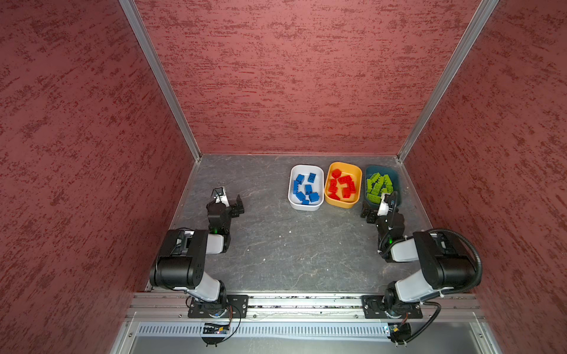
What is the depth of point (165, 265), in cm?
45.6
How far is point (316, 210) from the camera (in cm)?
99.8
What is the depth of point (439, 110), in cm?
97.3
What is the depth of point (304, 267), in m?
0.846
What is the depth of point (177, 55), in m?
0.852
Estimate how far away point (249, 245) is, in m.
0.900
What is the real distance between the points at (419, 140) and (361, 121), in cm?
32.9
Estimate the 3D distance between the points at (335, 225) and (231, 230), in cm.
46.0
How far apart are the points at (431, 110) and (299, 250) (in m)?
0.899
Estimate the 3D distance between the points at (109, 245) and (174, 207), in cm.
38.7
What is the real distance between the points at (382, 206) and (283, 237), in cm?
42.3
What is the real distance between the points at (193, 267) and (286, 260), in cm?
47.5
